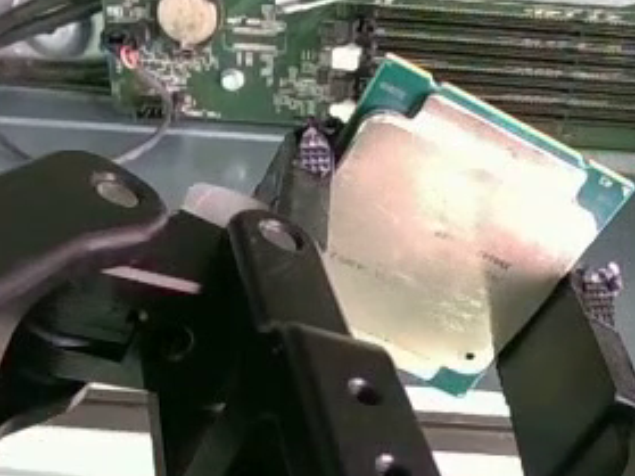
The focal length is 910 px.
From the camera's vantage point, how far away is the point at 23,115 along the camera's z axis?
1.096ft

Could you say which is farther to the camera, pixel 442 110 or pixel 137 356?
pixel 442 110

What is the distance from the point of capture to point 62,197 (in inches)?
4.05

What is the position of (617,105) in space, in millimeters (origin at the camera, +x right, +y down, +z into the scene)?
(107, -47, 317)

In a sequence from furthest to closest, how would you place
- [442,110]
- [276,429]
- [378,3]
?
[378,3] → [442,110] → [276,429]

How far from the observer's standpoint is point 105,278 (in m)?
0.10

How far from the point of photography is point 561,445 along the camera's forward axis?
0.13 meters

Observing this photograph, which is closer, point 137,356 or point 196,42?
point 137,356

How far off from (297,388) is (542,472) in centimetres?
6.5

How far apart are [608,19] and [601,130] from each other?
0.135 feet

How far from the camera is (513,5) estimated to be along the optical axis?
303 millimetres

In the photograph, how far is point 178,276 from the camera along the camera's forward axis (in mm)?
115

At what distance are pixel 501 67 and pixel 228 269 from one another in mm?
223

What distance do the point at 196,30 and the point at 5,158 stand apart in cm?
7.7

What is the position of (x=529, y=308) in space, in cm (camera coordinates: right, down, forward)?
(3.6, 1.2, 15.3)

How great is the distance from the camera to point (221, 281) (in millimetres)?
114

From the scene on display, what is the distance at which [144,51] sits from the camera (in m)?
0.32

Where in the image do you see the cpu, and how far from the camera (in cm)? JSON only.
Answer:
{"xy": [444, 263], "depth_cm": 15.2}
